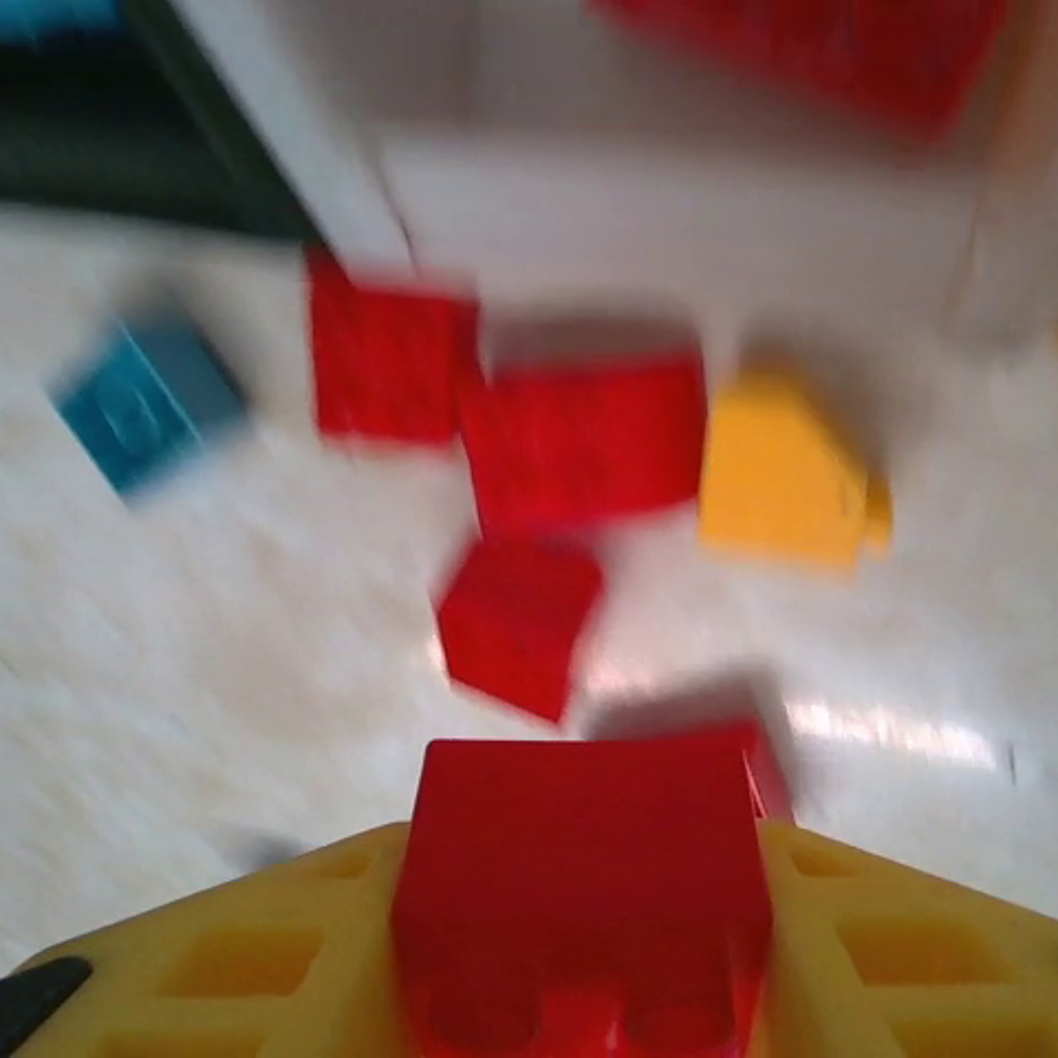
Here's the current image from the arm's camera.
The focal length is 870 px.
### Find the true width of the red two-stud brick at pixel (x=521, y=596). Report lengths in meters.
0.028

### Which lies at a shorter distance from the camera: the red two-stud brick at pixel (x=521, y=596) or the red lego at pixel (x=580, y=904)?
red lego

